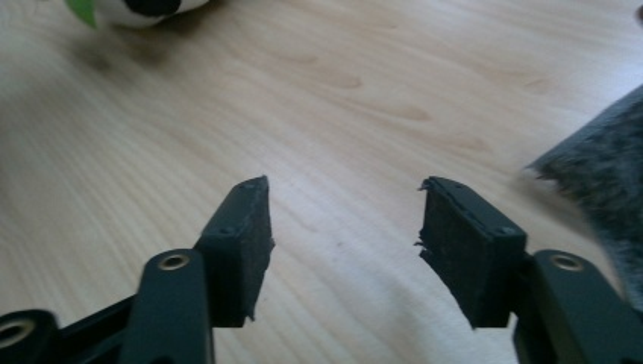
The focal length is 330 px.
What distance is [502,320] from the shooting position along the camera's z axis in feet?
0.244

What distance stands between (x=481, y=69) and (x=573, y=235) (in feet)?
0.377

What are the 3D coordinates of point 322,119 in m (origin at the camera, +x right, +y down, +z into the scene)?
(0.001, -0.038, 0.202)

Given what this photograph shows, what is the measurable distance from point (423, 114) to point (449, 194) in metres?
0.118

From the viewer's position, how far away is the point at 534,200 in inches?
6.18

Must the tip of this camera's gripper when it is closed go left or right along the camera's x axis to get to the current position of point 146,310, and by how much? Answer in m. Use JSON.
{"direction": "left", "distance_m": 0.038}

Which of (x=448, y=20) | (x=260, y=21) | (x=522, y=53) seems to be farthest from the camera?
(x=260, y=21)

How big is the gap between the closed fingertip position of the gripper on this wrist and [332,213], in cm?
5.5

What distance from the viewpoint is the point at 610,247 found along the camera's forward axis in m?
0.139

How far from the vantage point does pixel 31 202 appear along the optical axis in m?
0.197

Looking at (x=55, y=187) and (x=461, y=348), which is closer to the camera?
(x=461, y=348)

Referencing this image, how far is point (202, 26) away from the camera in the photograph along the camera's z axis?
0.907 ft

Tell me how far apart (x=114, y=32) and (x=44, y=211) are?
0.180m

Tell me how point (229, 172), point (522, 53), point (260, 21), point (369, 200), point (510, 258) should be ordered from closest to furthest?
point (510, 258)
point (369, 200)
point (229, 172)
point (522, 53)
point (260, 21)

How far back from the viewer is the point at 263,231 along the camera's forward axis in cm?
9.0

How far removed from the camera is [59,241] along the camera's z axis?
0.587ft

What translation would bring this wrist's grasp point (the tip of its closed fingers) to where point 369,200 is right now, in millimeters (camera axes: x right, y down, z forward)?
(16, 3, 56)

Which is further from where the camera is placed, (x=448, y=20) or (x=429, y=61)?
(x=448, y=20)

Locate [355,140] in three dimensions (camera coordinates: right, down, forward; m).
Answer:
(0.020, -0.024, 0.190)

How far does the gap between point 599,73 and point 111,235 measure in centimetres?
29.4

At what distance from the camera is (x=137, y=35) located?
282mm

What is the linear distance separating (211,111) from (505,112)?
0.181m

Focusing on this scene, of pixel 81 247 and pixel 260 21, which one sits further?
pixel 260 21

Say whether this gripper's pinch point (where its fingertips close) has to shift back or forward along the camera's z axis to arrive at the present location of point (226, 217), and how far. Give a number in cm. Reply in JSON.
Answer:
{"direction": "back", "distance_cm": 3.6}

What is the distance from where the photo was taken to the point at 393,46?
231mm

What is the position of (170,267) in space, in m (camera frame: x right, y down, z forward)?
(-0.030, 0.017, 0.066)

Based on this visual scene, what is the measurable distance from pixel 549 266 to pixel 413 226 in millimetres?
93
